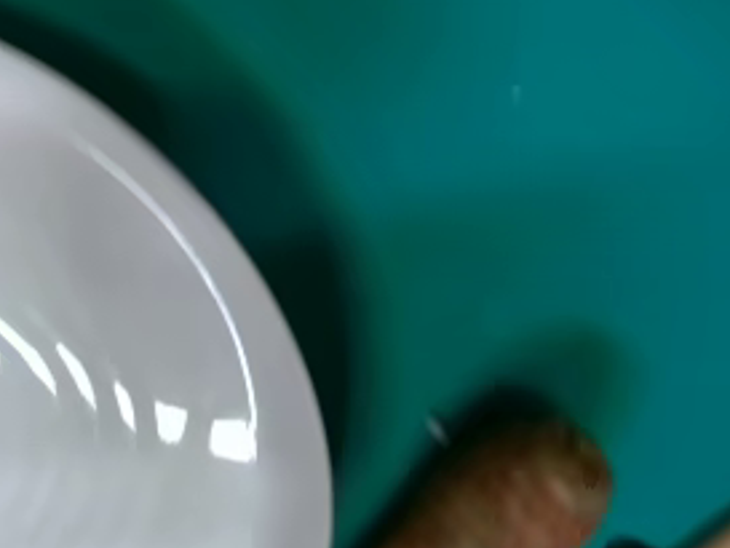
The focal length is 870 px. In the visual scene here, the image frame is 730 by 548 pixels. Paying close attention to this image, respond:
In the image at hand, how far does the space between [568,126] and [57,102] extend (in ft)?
0.285

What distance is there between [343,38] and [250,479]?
86 millimetres

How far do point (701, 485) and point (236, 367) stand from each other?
9.5 cm

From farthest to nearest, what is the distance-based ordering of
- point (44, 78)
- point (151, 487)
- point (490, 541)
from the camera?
point (151, 487) → point (490, 541) → point (44, 78)

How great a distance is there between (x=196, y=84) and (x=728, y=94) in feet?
0.293

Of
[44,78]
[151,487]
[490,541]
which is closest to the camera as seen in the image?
[44,78]

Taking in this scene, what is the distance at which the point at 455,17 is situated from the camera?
0.484 feet

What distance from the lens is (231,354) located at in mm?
161

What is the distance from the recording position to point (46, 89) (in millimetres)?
137

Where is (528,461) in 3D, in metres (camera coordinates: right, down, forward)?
(0.027, 0.032, 0.154)

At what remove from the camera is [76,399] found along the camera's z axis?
0.171m

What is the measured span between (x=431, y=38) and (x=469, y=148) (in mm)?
20

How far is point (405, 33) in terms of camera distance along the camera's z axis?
148 millimetres

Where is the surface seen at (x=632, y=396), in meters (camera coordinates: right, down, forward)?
(0.050, 0.023, 0.175)

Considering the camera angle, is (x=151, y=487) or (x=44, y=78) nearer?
(x=44, y=78)

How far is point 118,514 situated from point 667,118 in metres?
0.131

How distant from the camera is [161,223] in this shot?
0.489 feet

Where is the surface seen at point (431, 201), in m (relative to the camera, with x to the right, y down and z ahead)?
(0.011, -0.013, 0.160)

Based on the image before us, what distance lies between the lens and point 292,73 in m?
0.150

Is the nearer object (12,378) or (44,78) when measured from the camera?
(44,78)

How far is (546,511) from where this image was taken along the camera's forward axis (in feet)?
0.500

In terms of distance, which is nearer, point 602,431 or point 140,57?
point 140,57

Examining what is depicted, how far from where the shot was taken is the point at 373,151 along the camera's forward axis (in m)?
0.156
